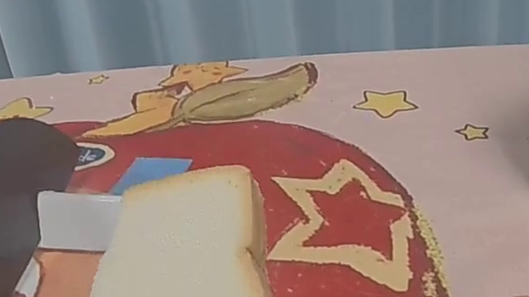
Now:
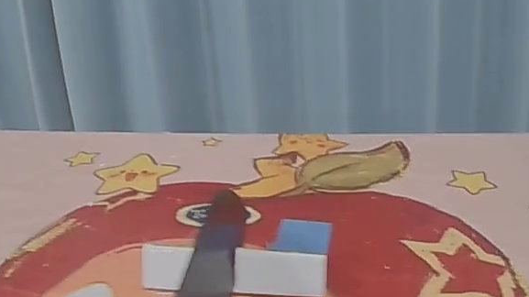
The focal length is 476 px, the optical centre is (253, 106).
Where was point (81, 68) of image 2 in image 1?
[16, 23]
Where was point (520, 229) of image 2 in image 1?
[436, 159]
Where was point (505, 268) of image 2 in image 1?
[404, 210]
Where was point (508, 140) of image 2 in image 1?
[444, 55]
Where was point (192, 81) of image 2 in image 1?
[134, 27]
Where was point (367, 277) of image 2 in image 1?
hidden
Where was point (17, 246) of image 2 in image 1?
out of view
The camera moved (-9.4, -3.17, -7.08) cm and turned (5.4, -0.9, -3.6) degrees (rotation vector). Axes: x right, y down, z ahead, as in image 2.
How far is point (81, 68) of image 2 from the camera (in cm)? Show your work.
Match in image 1: (16, 23)
Lens distortion: too large to triangulate
Depth by eye ≈ 106.3 cm
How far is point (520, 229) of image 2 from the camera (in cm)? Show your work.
Match in image 1: (436, 159)
Lens distortion: too large to triangulate
Depth by eye ≈ 31.5 cm
